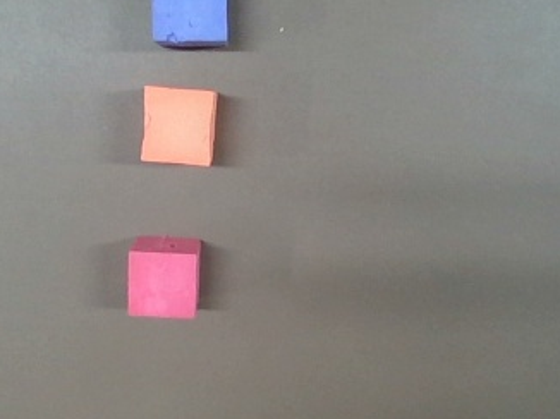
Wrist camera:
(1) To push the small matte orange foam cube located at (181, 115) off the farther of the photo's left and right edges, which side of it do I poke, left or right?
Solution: Left
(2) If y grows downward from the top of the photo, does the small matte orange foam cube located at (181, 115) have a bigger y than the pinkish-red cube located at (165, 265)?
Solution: No
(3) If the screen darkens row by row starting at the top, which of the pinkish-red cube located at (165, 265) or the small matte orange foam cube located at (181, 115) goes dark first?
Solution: The small matte orange foam cube
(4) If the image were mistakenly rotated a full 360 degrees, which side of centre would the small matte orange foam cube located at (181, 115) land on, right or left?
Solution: Left
